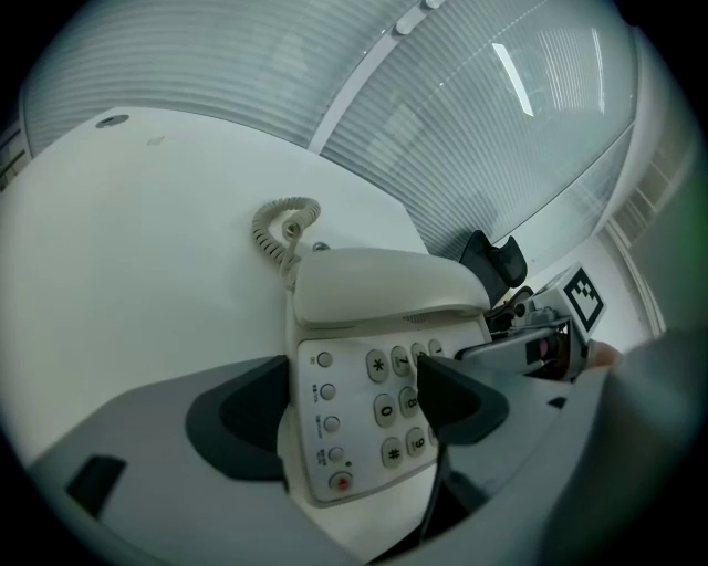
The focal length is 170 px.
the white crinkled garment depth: Not in frame.
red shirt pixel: Not in view.
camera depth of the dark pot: Not visible.
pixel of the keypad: x=381, y=409
